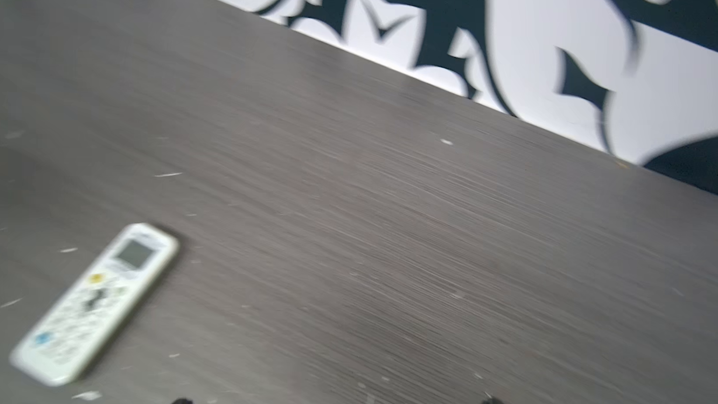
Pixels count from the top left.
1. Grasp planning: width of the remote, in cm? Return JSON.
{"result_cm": 5.3}
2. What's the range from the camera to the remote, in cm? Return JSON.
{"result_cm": 22.6}
